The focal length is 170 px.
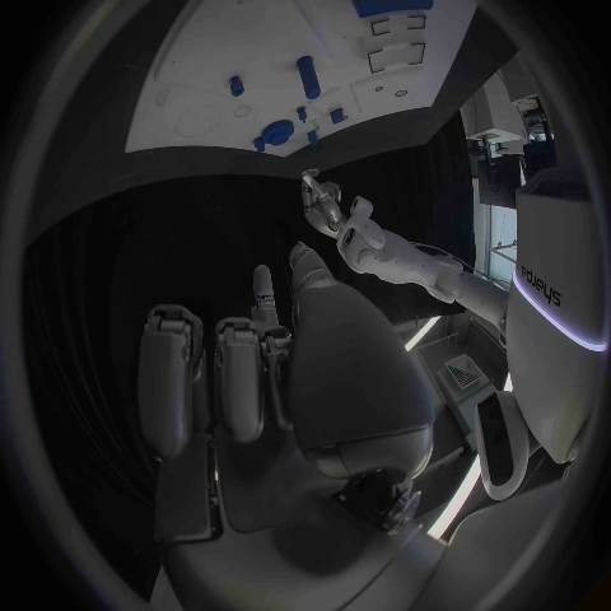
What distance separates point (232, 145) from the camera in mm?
256

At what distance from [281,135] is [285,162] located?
23.4 centimetres

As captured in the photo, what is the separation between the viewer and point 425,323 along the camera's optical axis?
1800mm

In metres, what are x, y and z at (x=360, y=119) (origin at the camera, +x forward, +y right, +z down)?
(0.275, 0.128, -0.323)

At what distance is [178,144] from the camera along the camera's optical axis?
169 millimetres

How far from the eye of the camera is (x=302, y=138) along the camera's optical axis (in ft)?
1.083

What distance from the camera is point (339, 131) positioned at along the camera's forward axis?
339 millimetres

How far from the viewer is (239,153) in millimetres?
302

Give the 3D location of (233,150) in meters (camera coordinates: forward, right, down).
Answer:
(0.279, -0.141, -0.253)

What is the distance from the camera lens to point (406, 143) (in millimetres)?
463

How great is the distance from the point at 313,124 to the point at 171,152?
0.894 ft

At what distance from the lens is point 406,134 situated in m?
0.378

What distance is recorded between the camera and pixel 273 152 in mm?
359

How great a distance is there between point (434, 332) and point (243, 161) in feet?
10.710

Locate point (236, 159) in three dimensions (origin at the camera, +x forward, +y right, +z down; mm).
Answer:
(325, -153, -269)
